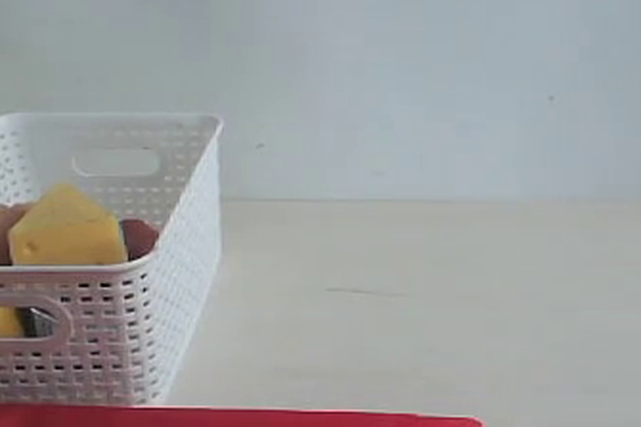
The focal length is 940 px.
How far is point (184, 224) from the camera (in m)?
0.501
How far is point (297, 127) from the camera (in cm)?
68.3
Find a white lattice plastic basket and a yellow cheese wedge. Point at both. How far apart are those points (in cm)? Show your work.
White lattice plastic basket: pixel (125, 320), depth ~ 43.7 cm
Yellow cheese wedge: pixel (66, 228), depth ~ 46.7 cm
Gap in the image plane ~ 5.8 cm
Depth gap = 46.7 - 43.7 = 3.0 cm
Total distance = sqrt(gap in the image plane**2 + depth gap**2) = sqrt(5.8**2 + 3.0**2) = 6.5 cm
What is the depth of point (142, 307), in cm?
43.8
